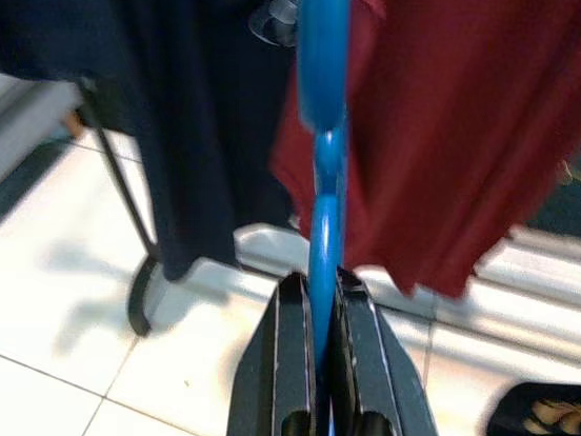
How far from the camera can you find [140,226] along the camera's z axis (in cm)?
74.1

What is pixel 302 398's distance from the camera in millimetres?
67

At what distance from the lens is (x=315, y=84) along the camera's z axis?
0.280 feet

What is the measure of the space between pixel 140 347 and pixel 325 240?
2.607 feet

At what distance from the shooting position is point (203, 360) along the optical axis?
770mm

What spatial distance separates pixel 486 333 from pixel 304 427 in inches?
32.69

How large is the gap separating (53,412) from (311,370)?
848mm

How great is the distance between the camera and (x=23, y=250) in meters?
0.912

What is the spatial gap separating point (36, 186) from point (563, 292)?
1.215 metres

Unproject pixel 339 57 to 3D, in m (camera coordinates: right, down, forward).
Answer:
(0.010, -0.032, 0.083)

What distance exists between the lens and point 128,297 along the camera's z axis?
788 millimetres

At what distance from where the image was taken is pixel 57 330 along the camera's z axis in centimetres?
81.3

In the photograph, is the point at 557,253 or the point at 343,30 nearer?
the point at 343,30

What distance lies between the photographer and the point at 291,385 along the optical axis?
69 mm

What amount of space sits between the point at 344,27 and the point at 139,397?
79.2cm

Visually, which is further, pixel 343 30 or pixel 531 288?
pixel 531 288

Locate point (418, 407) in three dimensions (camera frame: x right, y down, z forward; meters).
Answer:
(0.021, 0.031, 0.069)

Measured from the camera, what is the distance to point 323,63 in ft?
0.272

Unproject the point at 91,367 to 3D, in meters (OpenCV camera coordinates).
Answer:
(-0.371, 0.277, 0.774)

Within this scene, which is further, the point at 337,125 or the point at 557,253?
the point at 557,253

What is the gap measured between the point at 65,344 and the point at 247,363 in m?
0.862
